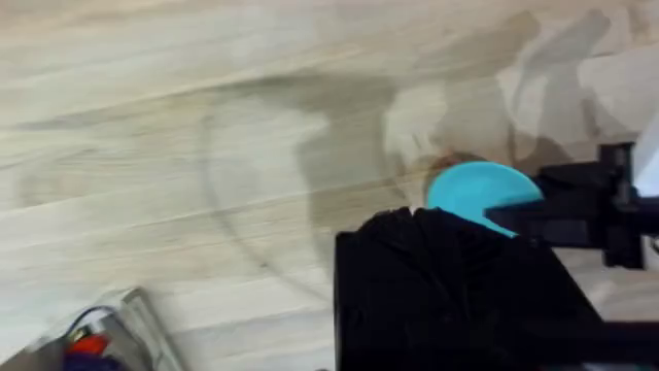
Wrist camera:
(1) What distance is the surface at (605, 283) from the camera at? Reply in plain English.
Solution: The camera sees the surface at (605, 283) at a depth of 46.0 centimetres.
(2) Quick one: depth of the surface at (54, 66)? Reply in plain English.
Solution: The image puts the surface at (54, 66) at a depth of 40.8 centimetres.
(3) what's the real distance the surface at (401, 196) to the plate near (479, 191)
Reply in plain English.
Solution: As the crow flies, the surface at (401, 196) to the plate near (479, 191) is 8.6 centimetres.
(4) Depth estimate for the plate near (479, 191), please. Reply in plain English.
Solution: The distance from the camera to the plate near (479, 191) is 39.9 centimetres.
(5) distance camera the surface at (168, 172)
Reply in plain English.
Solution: The range from the camera to the surface at (168, 172) is 43.0 centimetres.
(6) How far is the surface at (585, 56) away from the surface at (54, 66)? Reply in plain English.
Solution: Measured in 3D, the distance from the surface at (585, 56) to the surface at (54, 66) is 58.7 centimetres.
